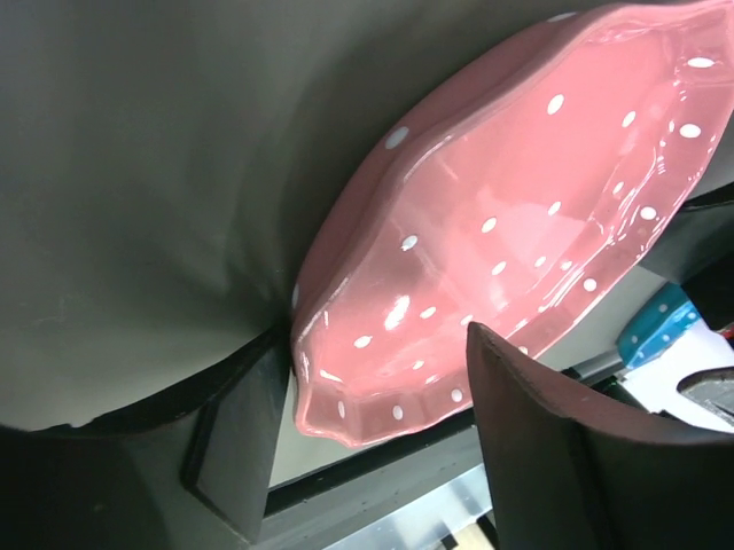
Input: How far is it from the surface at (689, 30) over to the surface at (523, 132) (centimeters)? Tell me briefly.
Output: The surface at (523, 132) lies at a distance from the surface at (689, 30) of about 5.8 centimeters.
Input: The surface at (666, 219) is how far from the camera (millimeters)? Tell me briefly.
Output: Seen from the camera, the surface at (666, 219) lies at a depth of 192 millimeters.
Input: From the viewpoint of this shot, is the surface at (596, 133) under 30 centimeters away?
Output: yes
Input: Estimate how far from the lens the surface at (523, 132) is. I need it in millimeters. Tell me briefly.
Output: The distance between the lens and the surface at (523, 132) is 133 millimeters.
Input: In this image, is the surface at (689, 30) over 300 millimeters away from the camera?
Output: no
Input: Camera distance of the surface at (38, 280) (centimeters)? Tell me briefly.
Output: In camera coordinates, the surface at (38, 280) has a depth of 9.3 centimeters.
